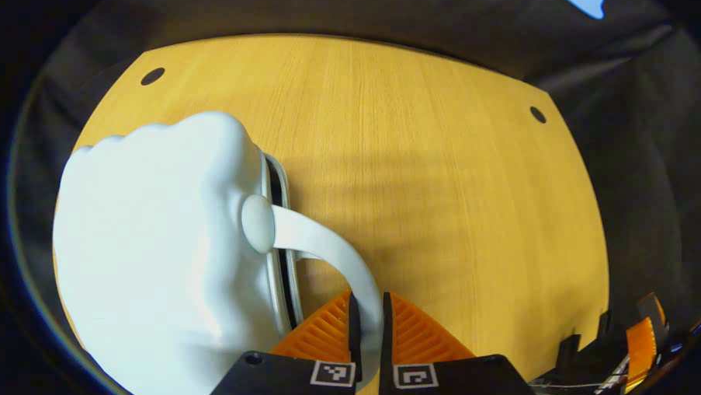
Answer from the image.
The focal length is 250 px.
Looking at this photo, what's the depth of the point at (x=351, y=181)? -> approximately 29cm
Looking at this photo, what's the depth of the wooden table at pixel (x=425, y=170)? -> approximately 31cm
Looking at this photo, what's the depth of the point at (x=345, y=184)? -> approximately 29cm
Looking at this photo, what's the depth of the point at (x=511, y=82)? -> approximately 45cm
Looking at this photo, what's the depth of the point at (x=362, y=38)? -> approximately 42cm
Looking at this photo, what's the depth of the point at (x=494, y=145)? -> approximately 35cm
